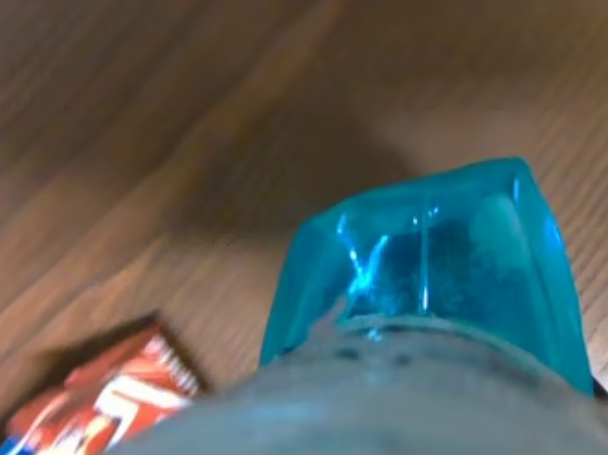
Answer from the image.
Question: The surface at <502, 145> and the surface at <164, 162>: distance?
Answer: The direct distance between the surface at <502, 145> and the surface at <164, 162> works out to 12.7 centimetres.

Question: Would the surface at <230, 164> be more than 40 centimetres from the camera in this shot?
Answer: No

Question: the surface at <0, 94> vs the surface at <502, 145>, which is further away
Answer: Comparing the surface at <0, 94> with the surface at <502, 145>, the object at greater depth is the surface at <0, 94>.

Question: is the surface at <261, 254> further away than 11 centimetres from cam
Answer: Yes

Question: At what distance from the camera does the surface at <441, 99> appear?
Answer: Relative to the camera, the surface at <441, 99> sits at a depth of 21.8 centimetres.

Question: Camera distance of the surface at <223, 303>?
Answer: The surface at <223, 303> appears at a camera distance of 22.9 centimetres.

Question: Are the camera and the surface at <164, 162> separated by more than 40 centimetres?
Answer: No

